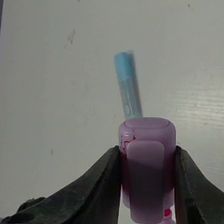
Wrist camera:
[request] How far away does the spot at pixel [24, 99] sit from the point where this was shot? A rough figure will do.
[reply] 0.72 m
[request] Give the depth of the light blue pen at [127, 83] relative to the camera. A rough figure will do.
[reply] 0.52 m
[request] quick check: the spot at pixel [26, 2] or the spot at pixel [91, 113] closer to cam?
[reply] the spot at pixel [91, 113]
